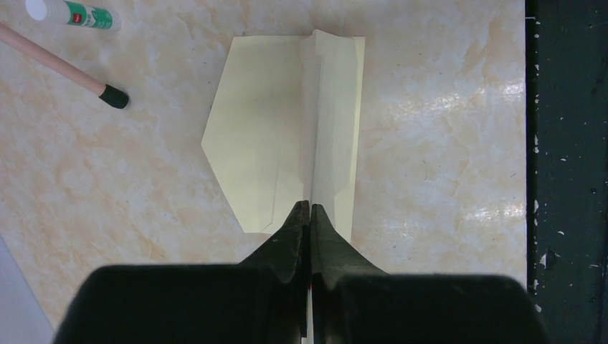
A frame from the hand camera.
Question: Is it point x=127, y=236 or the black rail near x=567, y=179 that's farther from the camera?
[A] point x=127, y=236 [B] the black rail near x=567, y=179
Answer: [A]

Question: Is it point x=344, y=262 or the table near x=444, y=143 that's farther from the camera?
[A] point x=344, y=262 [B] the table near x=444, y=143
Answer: [B]

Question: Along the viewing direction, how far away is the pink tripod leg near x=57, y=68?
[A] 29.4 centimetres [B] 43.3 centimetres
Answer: [A]

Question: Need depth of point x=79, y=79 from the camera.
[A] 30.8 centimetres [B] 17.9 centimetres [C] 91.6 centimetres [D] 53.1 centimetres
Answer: [A]

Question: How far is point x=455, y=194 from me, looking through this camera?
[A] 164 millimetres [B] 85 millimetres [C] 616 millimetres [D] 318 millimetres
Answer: [D]

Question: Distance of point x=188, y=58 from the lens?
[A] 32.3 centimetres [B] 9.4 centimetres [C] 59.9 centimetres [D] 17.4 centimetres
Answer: [A]

